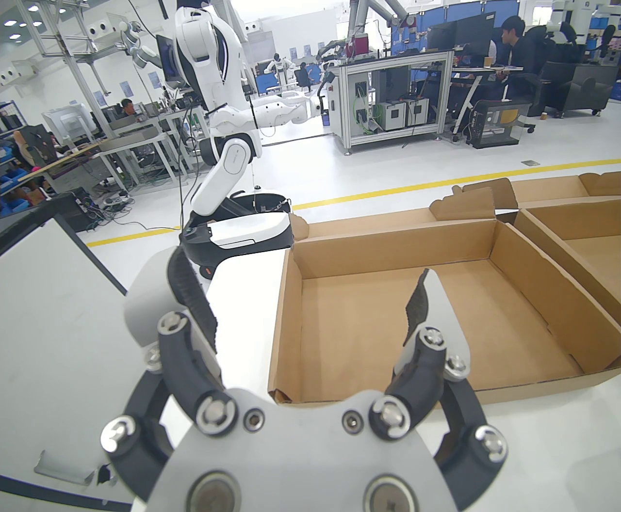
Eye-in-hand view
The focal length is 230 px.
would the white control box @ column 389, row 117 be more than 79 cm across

no

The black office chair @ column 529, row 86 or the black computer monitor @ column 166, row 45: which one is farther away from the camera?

the black office chair

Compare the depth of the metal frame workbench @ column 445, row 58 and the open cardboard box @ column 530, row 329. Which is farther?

the metal frame workbench

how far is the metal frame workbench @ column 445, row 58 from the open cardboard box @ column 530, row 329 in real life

326.5 cm

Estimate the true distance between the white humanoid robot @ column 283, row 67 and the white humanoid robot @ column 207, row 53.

422.8 cm

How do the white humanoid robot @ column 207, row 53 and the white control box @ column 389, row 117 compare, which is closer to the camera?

the white humanoid robot

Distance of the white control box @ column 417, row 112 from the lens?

265.1 cm

